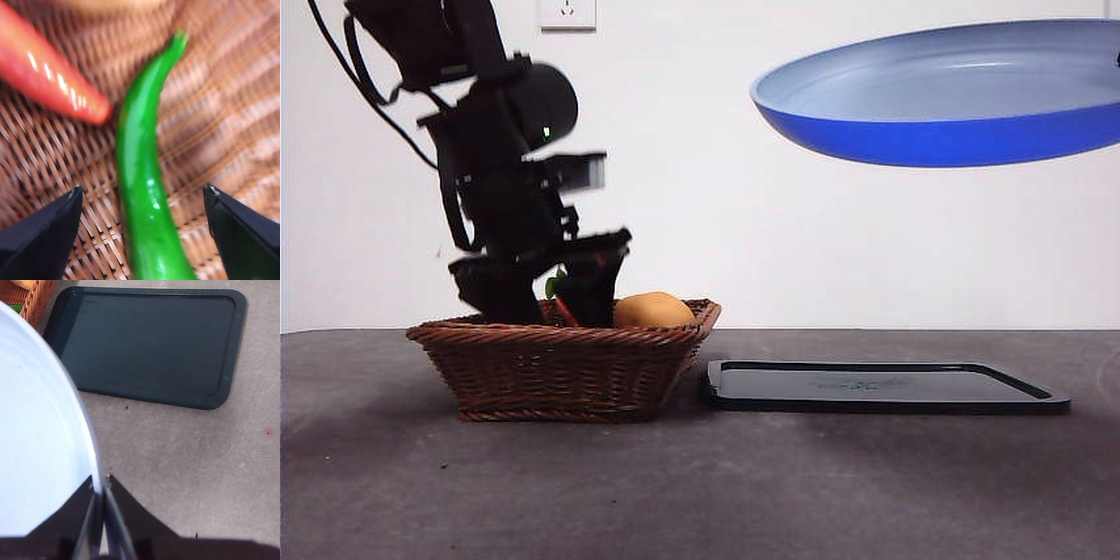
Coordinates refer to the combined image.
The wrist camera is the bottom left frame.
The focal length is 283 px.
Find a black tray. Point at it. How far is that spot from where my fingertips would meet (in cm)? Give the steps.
Where the fingertips would meet: pixel (102, 495), depth ≈ 12.3 cm
Black tray: pixel (146, 347), depth ≈ 37.4 cm
Forward = object depth - fingertip depth = 37.4 - 12.3 = 25.1 cm
Right of the fingertips ≈ 5.9 cm
Down from the fingertips ≈ -13.5 cm
Straight-line distance = sqrt(forward^2 + right^2 + down^2) = sqrt(25.1^2 + 5.9^2 + (-13.5)^2) = 29.1 cm
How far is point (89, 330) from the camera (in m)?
0.410
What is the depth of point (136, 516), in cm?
9.2
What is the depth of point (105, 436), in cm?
35.7
